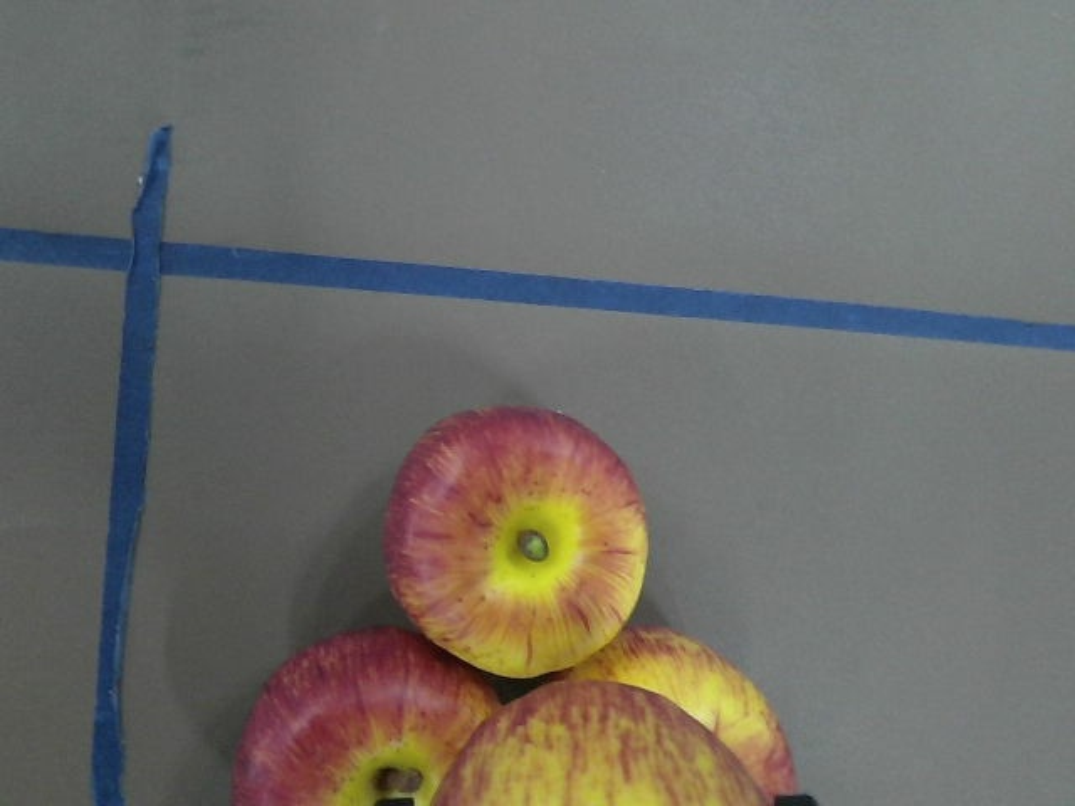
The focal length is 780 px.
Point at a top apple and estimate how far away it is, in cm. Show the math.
Location: (516, 544)
Edges: (516, 407), (516, 677)
Apparent span = 677 − 407 = 270 px
Real span ≈ 6.5 cm
Depth = focal length × real span / apparent span = 780 × 6.5 / 270 = 18.8 cm
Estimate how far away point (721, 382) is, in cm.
25.5
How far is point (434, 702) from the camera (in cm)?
18.7
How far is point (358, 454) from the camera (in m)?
0.238
